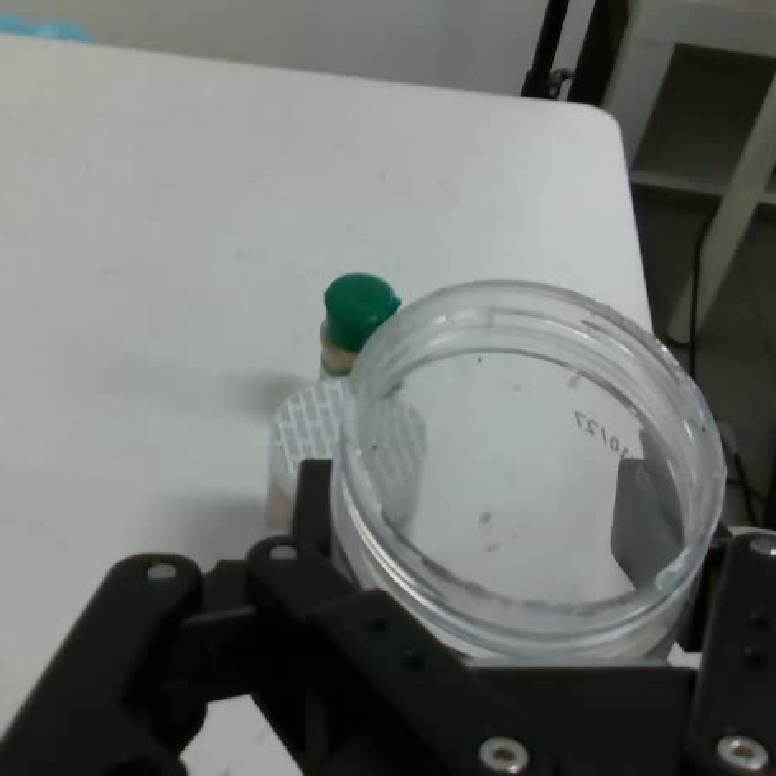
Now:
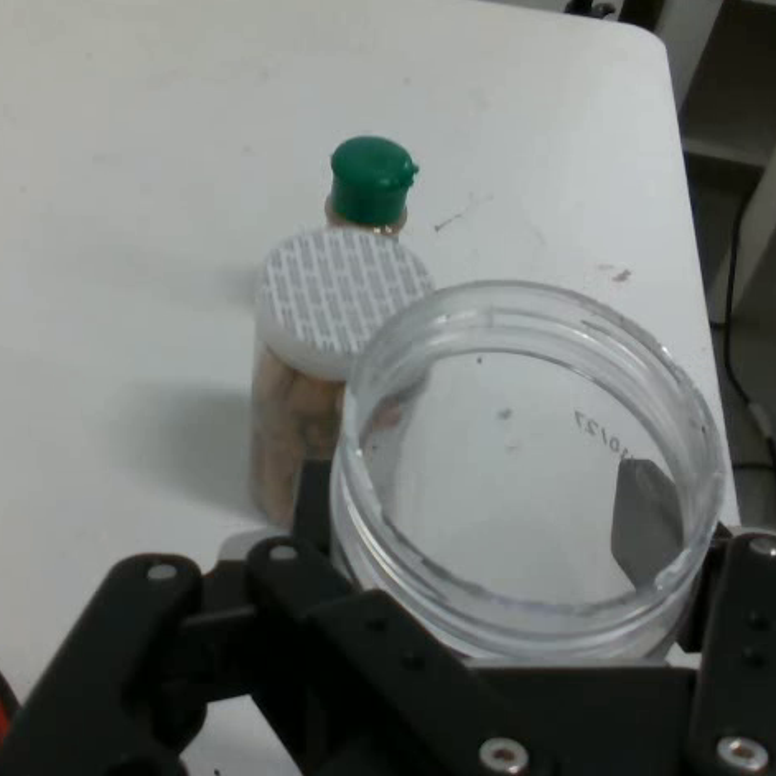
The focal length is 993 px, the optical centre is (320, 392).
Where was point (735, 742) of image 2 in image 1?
on the gripper
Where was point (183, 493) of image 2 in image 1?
hidden
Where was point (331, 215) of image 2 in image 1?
[326, 342]
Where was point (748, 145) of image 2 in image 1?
[705, 177]
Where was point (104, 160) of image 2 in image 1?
[116, 275]
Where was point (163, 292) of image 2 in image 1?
[179, 403]
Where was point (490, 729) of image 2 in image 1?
on the gripper
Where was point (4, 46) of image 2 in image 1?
[14, 164]
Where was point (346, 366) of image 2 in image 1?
hidden
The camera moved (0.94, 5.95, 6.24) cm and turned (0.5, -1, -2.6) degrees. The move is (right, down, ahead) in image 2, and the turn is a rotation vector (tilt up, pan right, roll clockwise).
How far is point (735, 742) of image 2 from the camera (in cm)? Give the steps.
In image 1: it moves with the camera, so can't triangulate
Estimated depth ≈ 9.9 cm
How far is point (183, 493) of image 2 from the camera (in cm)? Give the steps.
In image 1: hidden, so can't triangulate
Estimated depth ≈ 43.6 cm
